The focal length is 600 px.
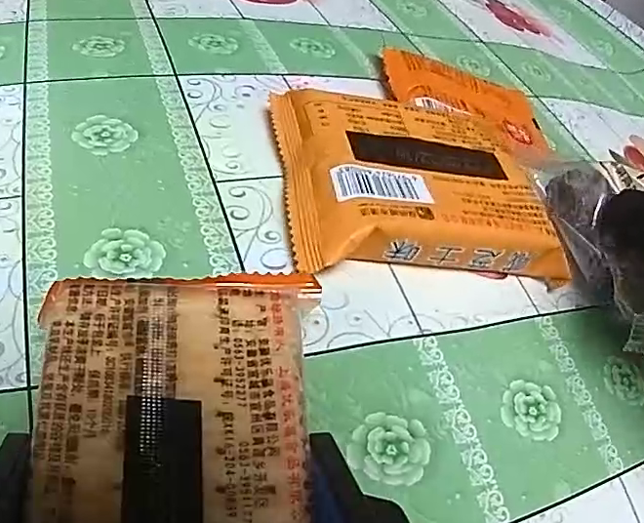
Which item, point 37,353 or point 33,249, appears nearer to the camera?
point 37,353

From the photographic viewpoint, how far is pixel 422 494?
0.139 m

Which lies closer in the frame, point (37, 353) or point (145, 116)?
point (37, 353)

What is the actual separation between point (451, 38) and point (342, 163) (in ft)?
0.682

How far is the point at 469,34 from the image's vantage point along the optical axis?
362 millimetres

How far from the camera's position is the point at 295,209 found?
0.611 feet

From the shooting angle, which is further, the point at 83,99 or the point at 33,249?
the point at 83,99

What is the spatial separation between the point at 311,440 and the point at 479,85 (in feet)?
0.760

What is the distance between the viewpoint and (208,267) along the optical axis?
0.550 ft

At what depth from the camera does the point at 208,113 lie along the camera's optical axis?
0.723 feet

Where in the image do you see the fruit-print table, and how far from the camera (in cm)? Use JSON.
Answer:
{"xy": [75, 101], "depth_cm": 20.6}

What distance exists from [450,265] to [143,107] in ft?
0.407

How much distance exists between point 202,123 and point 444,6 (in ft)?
0.825

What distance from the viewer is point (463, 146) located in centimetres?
21.5

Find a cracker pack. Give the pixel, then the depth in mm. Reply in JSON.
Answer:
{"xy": [174, 511], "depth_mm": 96}

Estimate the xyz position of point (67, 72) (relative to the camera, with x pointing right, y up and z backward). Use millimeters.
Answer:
(-99, 78, -218)

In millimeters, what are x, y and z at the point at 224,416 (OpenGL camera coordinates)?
(-18, -30, -112)

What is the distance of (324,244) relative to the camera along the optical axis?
174mm

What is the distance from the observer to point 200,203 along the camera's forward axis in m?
0.185
